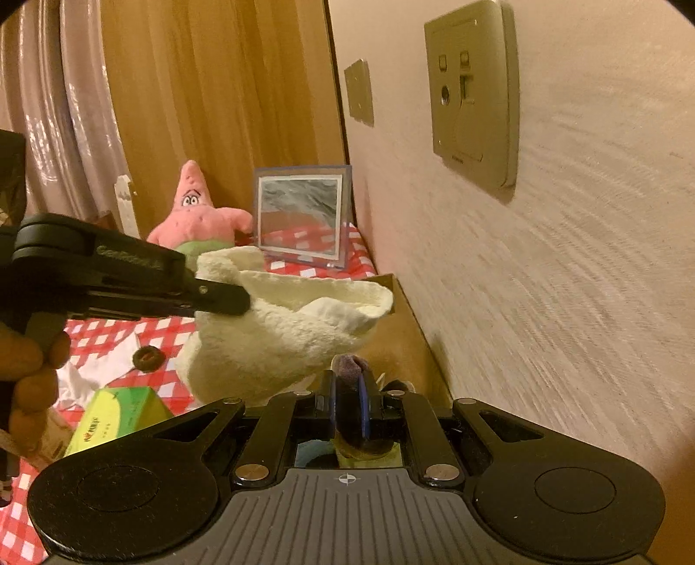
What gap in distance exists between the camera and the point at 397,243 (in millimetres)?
376

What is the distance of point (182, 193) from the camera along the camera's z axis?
1.942ft

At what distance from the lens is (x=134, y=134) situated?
0.541 metres

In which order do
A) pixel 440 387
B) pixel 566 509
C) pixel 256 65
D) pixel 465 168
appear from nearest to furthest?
pixel 566 509, pixel 465 168, pixel 440 387, pixel 256 65

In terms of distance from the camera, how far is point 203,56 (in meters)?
0.477

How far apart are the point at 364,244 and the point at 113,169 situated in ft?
4.892

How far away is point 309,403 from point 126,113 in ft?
2.523

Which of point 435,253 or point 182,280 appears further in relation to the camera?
point 435,253

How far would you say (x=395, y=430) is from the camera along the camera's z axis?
0.089 m

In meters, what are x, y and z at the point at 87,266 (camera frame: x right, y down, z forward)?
(-0.106, -0.014, 0.101)

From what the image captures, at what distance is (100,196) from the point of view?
1.303 metres

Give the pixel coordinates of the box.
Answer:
(408, 330)

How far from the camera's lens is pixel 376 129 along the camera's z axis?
0.350 m

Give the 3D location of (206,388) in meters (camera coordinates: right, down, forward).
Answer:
(-0.096, 0.061, 0.205)

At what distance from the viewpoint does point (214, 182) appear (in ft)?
2.116

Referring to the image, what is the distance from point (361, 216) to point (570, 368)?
0.550 m

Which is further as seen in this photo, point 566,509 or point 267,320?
point 267,320

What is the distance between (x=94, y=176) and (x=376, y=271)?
5.396 feet

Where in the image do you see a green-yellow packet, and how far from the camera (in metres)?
(117, 417), 0.245 metres
